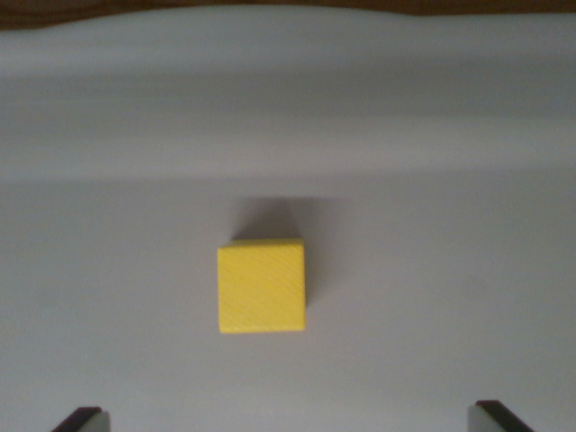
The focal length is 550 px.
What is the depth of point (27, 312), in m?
0.323
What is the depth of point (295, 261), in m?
0.274
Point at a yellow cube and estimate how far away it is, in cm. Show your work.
Pixel: (261, 272)
Edges: (219, 286), (304, 285)
Size in pixels = √((304 - 219)² + (286 - 285)²) = 85 px
Actual size ≈ 4.3 cm
Depth = focal length × actual size / size in pixels = 550 × 4.3 / 85 = 27.8 cm
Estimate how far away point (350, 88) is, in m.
0.311
